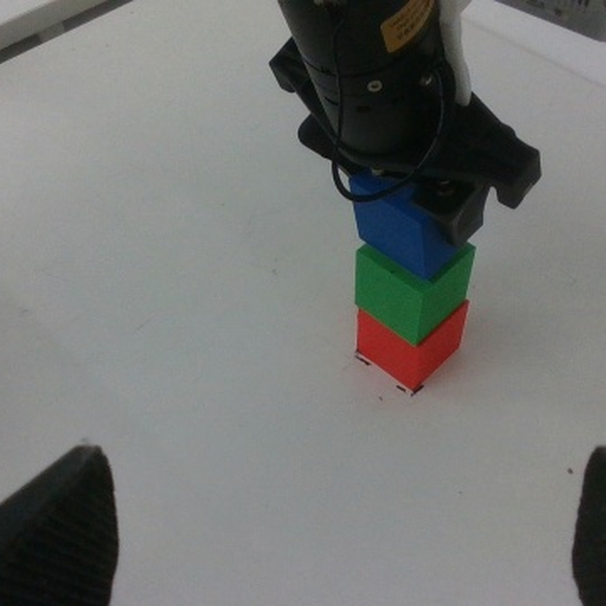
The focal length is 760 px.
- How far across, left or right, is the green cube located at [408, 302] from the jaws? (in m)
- right 0.053 m
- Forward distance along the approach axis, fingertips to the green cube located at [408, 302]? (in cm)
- 30.8 cm
